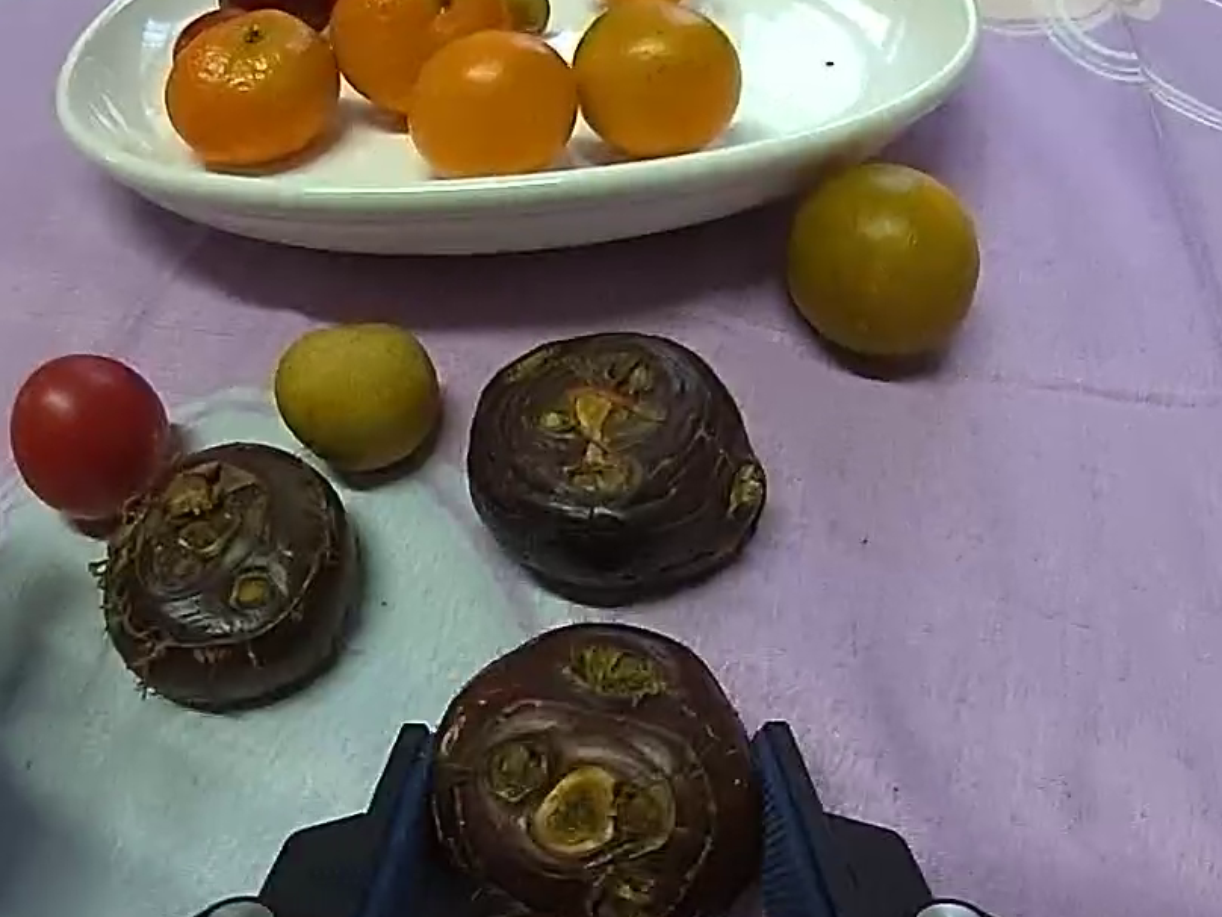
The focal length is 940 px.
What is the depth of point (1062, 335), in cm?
17.9
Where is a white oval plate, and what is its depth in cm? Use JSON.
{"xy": [858, 26], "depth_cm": 24.7}
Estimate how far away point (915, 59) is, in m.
0.212
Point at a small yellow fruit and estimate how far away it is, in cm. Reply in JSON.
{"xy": [353, 389], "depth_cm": 14.6}
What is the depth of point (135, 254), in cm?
20.2
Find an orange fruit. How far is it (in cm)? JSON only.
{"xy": [655, 67], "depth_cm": 17.9}
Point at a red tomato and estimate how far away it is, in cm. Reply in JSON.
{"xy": [93, 436], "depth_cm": 14.1}
